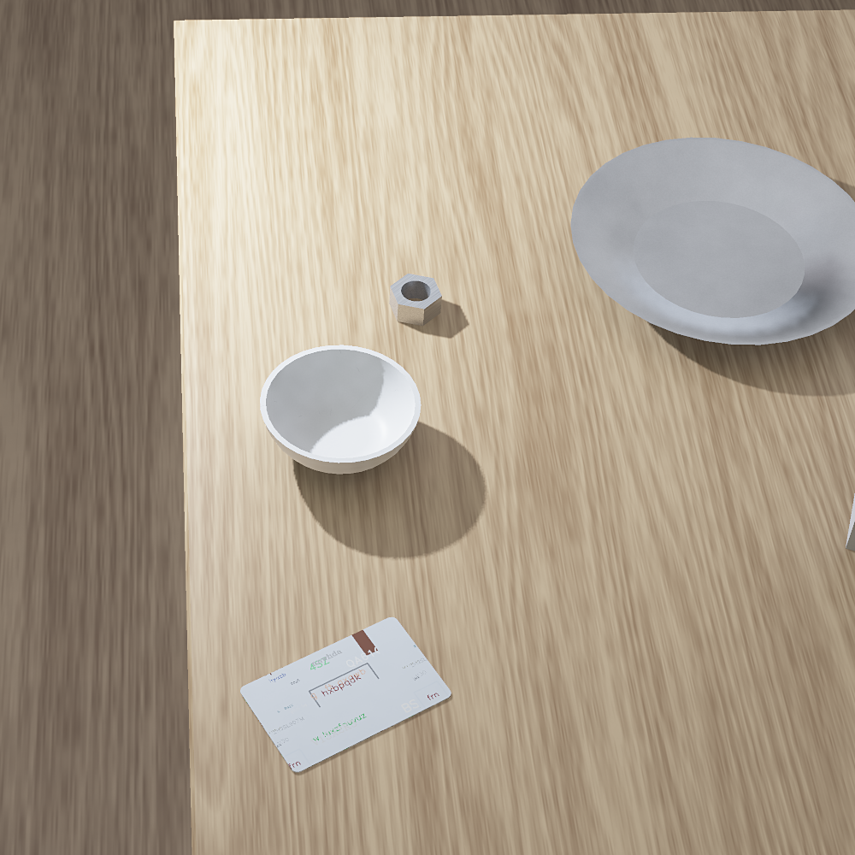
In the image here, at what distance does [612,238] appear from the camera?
1.125 meters

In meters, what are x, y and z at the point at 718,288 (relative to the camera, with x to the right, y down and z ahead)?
(0.166, -0.079, 1.110)

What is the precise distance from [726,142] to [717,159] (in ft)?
0.041

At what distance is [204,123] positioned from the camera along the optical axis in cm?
119.1

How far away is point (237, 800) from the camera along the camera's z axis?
872 millimetres

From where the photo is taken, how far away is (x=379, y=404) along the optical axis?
3.375ft

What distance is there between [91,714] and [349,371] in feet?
2.396

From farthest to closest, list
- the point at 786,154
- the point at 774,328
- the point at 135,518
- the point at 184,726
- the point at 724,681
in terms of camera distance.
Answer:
the point at 135,518, the point at 184,726, the point at 786,154, the point at 774,328, the point at 724,681

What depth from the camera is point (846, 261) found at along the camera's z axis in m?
1.116

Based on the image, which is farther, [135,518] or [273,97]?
[135,518]

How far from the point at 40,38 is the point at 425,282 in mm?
1342

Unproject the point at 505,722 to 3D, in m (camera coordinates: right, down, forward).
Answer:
(0.037, 0.138, 0.908)

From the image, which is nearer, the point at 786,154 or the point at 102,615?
the point at 786,154

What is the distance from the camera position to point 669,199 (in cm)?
115.7

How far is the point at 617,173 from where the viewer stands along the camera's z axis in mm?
1152

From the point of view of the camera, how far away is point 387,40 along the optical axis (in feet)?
4.125

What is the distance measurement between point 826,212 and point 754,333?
0.385 ft
